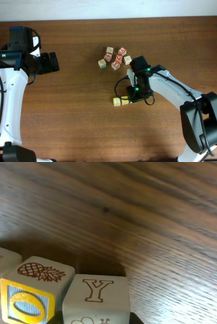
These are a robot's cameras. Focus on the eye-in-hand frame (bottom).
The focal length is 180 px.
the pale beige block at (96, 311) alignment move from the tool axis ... right by 0.001m / up by 0.015m
